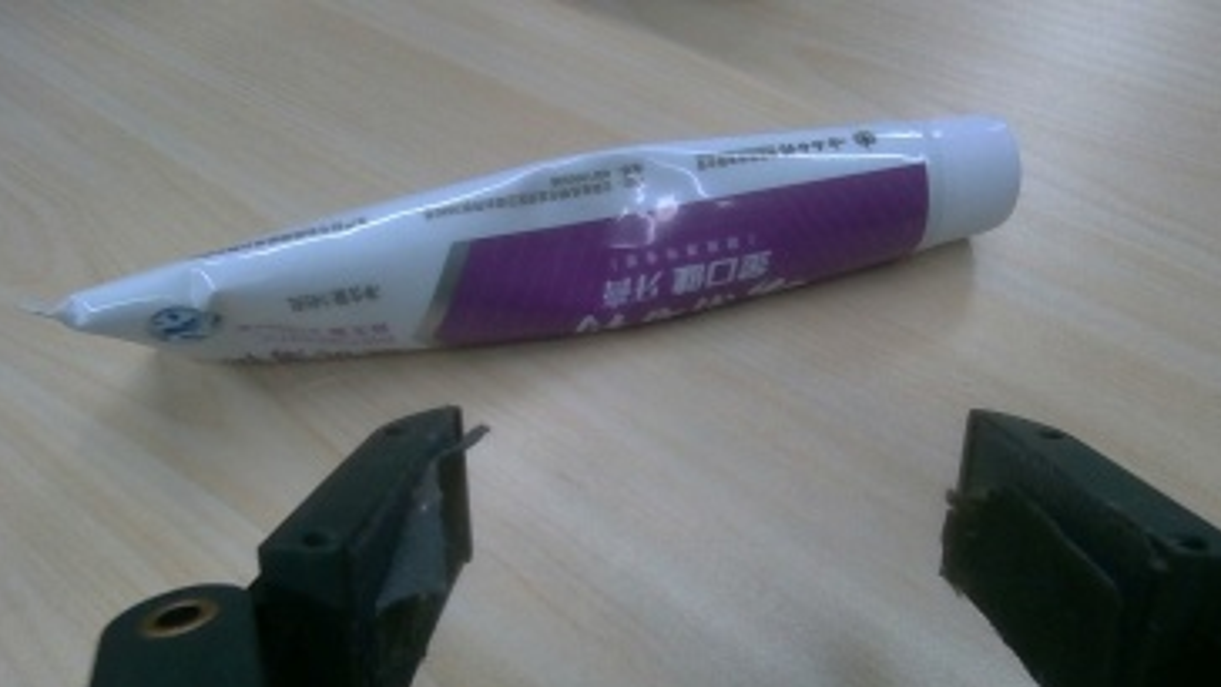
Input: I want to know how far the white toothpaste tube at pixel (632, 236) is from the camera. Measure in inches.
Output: approximately 6 in
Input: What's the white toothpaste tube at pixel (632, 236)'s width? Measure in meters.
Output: approximately 0.04 m
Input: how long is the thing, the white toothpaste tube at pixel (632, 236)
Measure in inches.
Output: approximately 7 in
